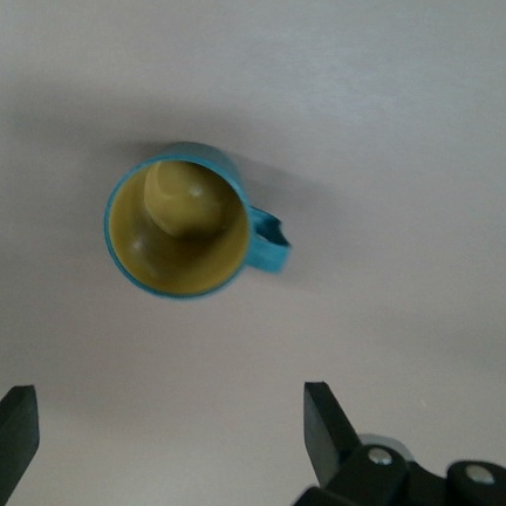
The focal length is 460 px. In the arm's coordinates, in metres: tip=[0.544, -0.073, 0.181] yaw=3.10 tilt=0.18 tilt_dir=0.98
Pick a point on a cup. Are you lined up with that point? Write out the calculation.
Cup: pixel (183, 227)
Spot straight below the gripper: (204, 248)
Offset right in the image ≈ -0.017 m
Offset up in the image ≈ 0.012 m
Image right, in the arm's axes = (cos(yaw), sin(yaw)) = (cos(3.10), sin(3.10)) = (-0.999, 0.042)
Image up, in the arm's axes = (-sin(yaw), cos(yaw)) = (-0.042, -0.999)
Move = offset right · image right + offset up · image up = -0.017 · (-0.999, 0.042) + 0.012 · (-0.042, -0.999) = (0.016, -0.013) m
New position = tip + move = (0.544, -0.073) + (0.016, -0.013) = (0.560, -0.086) m
Length of the move = √(0.016² + (-0.013)²) = 0.021 m
Lined up (within 0.02 m)? 0.021 ≥ 0.02, so no
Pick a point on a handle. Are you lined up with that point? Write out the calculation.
Handle: pixel (269, 247)
Spot straight below the gripper: (204, 248)
Offset right in the image ≈ 0.044 m
Offset up in the image ≈ 0.013 m
Image right, in the arm's axes = (cos(yaw), sin(yaw)) = (cos(3.10), sin(3.10)) = (-0.999, 0.042)
Image up, in the arm's axes = (-sin(yaw), cos(yaw)) = (-0.042, -0.999)
Move = offset right · image right + offset up · image up = 0.044 · (-0.999, 0.042) + 0.013 · (-0.042, -0.999) = (-0.045, -0.011) m
New position = tip + move = (0.544, -0.073) + (-0.045, -0.011) = (0.499, -0.084) m
Length of the move = √((-0.045)² + (-0.011)²) = 0.046 m
Lined up (within 0.02 m)? 0.046 ≥ 0.02, so no
